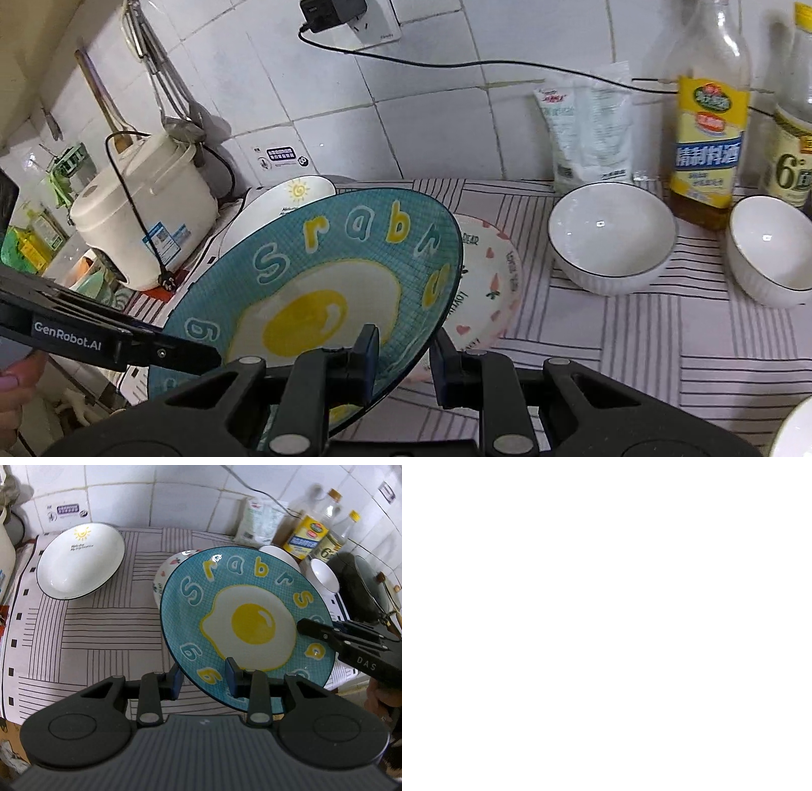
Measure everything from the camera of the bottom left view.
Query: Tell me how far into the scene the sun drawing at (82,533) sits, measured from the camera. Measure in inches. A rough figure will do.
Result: around 13 in
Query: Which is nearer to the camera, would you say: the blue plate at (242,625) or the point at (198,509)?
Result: the blue plate at (242,625)
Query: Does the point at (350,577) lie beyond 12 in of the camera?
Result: yep
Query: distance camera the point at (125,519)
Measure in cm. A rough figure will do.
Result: around 37 cm
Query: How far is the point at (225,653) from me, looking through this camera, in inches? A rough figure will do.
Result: around 7 in
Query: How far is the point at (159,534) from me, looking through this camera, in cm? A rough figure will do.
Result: around 39 cm
